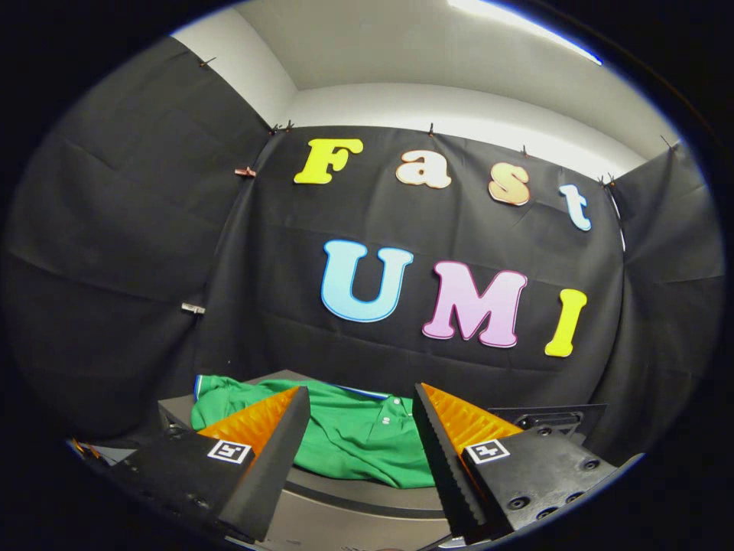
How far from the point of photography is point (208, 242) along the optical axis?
81.3 cm

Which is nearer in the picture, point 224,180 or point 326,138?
point 224,180

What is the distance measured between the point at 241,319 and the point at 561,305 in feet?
4.097

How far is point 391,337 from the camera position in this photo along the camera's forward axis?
32.00 inches

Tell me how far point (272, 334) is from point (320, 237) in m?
0.443

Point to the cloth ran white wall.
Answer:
(466,107)

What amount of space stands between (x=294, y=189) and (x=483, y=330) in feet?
3.157

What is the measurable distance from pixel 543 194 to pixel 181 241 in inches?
57.51

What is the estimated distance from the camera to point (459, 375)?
75.7cm

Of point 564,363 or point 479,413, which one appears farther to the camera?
point 564,363

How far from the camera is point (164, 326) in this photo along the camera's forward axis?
63.6 centimetres

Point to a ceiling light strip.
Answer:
(520, 27)

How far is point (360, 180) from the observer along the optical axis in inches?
37.39

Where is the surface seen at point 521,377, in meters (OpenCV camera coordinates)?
(0.573, 0.422, 0.720)

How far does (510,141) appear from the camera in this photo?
96.1 centimetres

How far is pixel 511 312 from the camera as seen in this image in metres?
0.779

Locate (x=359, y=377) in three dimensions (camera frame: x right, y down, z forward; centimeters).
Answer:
(-2.4, 39.9, 79.1)

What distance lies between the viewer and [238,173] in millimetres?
894

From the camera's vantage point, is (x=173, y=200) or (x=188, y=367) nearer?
(x=173, y=200)
